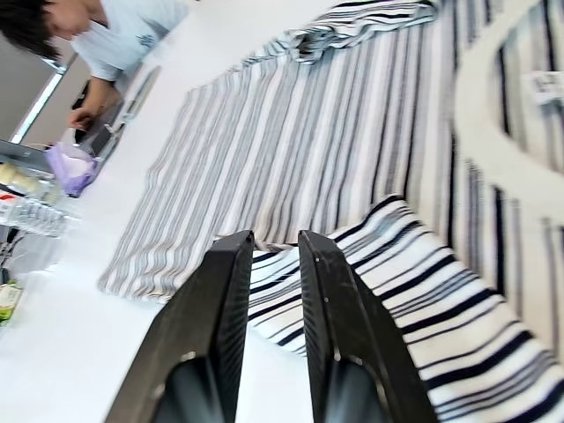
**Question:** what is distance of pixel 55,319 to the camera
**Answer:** I'd estimate 407 mm.

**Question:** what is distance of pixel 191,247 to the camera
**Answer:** I'd estimate 250 mm.

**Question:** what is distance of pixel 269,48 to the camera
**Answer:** I'd estimate 312 mm.

